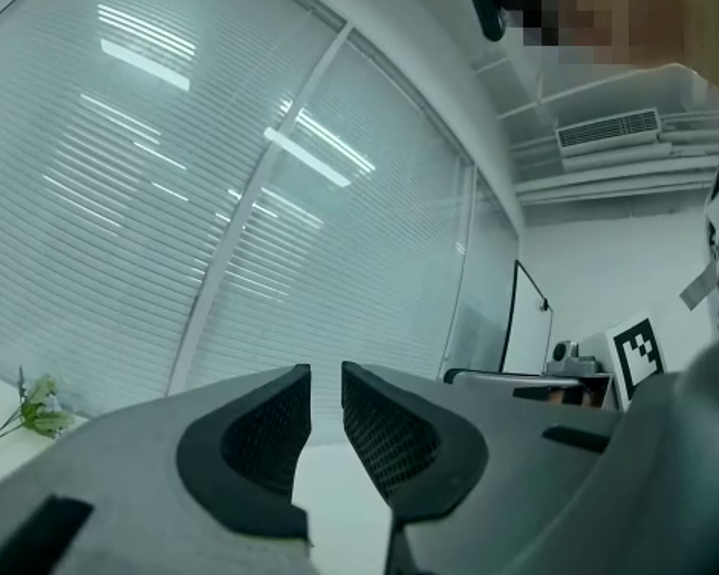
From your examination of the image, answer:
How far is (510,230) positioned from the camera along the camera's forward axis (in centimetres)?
186.6

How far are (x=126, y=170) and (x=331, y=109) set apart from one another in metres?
0.64

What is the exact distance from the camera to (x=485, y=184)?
1.45 m

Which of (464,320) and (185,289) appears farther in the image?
(464,320)

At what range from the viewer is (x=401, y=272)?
90.5 centimetres

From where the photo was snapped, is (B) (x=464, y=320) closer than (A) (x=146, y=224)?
No

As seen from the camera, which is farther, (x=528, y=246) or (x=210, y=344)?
(x=528, y=246)

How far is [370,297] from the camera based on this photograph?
0.81 m

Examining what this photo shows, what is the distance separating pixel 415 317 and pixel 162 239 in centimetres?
92.0

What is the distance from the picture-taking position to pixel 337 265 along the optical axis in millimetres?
705

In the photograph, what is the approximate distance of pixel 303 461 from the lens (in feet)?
1.95

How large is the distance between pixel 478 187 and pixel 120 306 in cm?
179.5

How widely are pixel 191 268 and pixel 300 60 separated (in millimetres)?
751

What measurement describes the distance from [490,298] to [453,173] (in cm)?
89.7

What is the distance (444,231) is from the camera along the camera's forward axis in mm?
1099

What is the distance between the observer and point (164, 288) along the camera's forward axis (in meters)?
0.40

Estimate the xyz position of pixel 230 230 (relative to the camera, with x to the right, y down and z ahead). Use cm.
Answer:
(-29.1, -12.6, 45.8)

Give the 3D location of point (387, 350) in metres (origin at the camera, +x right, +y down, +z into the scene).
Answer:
(0.110, 0.243, 0.894)

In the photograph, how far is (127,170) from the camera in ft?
0.99

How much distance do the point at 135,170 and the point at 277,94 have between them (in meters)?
0.45

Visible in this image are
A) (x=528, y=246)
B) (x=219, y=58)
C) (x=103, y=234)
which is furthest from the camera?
(x=528, y=246)

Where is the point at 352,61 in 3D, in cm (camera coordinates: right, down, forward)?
(1.2, -89.7, 67.1)

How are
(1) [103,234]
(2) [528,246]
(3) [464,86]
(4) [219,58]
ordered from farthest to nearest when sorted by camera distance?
(2) [528,246] > (3) [464,86] > (4) [219,58] > (1) [103,234]
